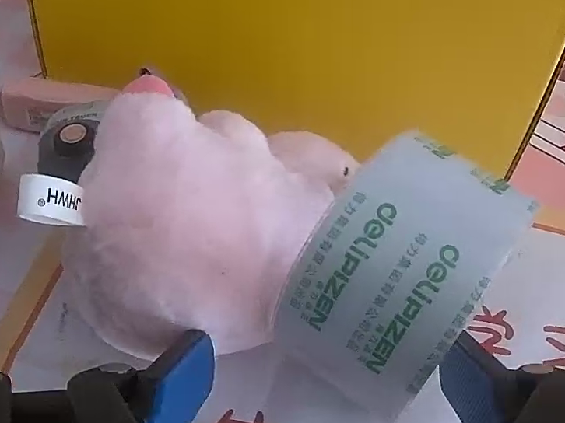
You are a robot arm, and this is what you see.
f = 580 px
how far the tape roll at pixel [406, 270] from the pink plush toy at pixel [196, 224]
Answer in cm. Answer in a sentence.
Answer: The Euclidean distance from the tape roll at pixel [406, 270] to the pink plush toy at pixel [196, 224] measures 5.3 centimeters.
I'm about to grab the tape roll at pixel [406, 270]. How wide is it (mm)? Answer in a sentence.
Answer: A grasp on the tape roll at pixel [406, 270] requires a jaw opening of about 45 millimeters.
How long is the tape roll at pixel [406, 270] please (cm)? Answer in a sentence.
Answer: The overall length of the tape roll at pixel [406, 270] works out to 7.3 centimeters.
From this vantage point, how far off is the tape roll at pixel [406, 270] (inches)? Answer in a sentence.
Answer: In this image, the depth of the tape roll at pixel [406, 270] is roughly 5.5 inches.
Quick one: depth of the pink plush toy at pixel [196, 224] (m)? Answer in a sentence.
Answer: The camera is separated from the pink plush toy at pixel [196, 224] by 0.144 meters.
